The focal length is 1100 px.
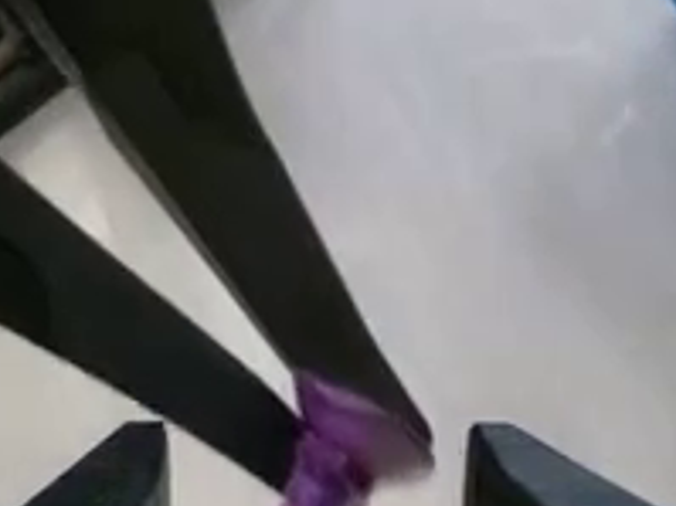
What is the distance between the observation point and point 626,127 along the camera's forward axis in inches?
14.57

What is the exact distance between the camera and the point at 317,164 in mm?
411

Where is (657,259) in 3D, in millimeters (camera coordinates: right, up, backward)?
(97, -3, -347)

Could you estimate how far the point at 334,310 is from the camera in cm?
11.1

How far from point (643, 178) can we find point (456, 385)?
0.09 metres

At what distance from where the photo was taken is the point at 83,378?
0.41 metres

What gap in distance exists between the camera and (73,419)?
40.5cm

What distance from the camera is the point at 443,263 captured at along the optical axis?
1.227 feet

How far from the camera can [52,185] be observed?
1.507 feet

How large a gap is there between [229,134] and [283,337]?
0.02m

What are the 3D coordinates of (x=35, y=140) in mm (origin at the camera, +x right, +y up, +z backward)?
(-132, 49, -475)

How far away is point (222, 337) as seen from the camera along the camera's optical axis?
15.59 inches

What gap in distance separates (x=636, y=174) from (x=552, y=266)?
40 millimetres

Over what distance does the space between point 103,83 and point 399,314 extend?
0.27 meters

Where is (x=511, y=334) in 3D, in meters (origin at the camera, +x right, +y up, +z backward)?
(0.054, -0.026, -0.354)

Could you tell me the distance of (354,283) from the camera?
0.38 meters

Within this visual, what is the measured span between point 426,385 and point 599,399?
0.05 meters

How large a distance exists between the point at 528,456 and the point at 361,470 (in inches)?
0.78
